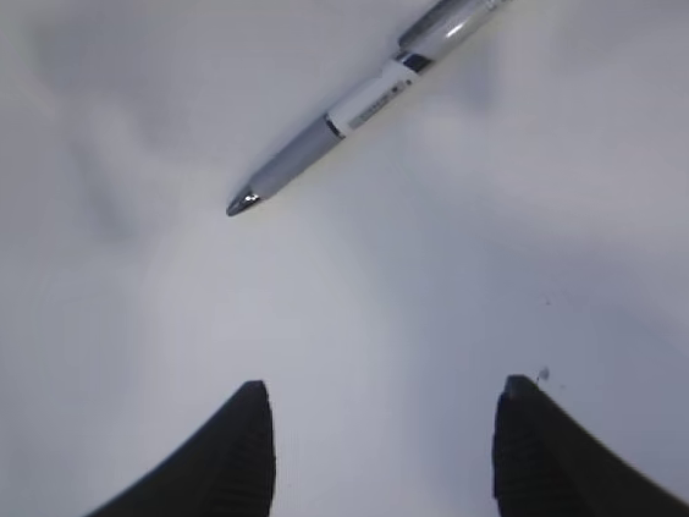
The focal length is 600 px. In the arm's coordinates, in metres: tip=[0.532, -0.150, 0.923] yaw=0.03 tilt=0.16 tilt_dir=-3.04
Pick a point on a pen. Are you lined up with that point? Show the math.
Pen: pixel (451, 21)
Spot straight below the gripper: (423, 204)
Offset right in the picture ~ 0.007 m
Offset up in the picture ~ 0.065 m
Picture right, in the arm's axes = (cos(yaw), sin(yaw)) = (cos(0.03), sin(0.03)) = (1.000, 0.030)
Picture up, in the arm's axes = (-sin(yaw), cos(yaw)) = (-0.030, 1.000)
Move = offset right * picture right + offset up * picture up = 0.007 * (1.000, 0.030) + 0.065 * (-0.030, 1.000) = (0.005, 0.065) m
Goal = tip + move = (0.532, -0.150) + (0.005, 0.065) = (0.537, -0.085) m
Distance to move = sqrt(0.005**2 + 0.065**2) = 0.065 m
Lined up (within 0.02 m)? 0.065 >= 0.02, so no
